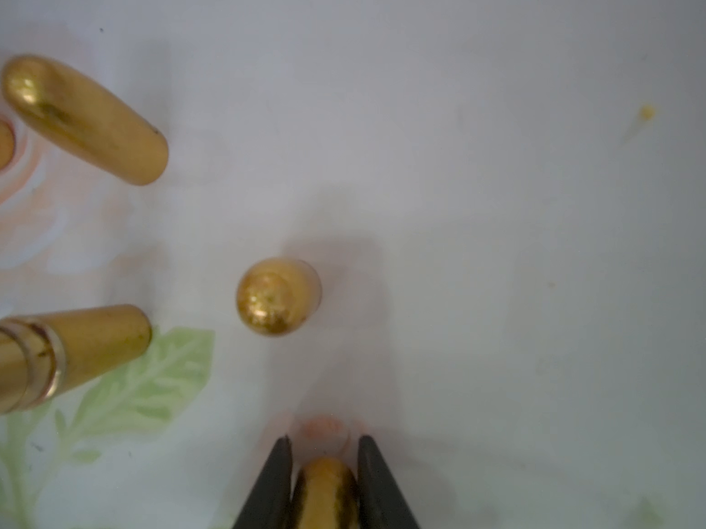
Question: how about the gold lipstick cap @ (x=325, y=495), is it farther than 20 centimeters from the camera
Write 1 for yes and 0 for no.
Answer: 0

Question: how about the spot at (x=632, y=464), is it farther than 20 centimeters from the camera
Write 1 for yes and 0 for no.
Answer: 0

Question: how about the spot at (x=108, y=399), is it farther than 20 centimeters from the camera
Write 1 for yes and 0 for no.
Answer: 0

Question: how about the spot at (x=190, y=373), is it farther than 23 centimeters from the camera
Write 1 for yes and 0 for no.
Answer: 0

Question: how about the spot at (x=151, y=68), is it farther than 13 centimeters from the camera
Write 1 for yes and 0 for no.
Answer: 0

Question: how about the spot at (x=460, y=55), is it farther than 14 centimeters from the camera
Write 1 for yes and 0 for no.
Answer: 0

